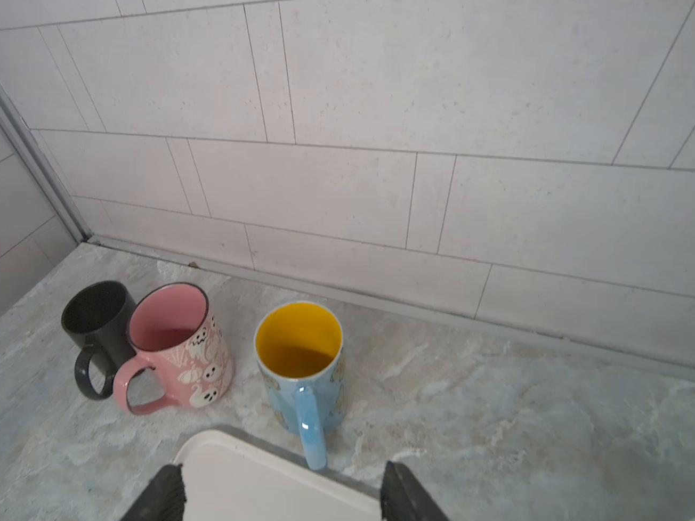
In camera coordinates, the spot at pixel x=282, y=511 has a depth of 32.3 centimetres.
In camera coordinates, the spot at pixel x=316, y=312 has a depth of 35.5 centimetres.
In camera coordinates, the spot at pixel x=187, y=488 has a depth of 33.0 centimetres.
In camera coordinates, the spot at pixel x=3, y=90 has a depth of 49.1 centimetres.
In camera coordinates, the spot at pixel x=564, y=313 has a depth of 47.2 centimetres.
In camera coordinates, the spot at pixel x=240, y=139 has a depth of 44.1 centimetres.
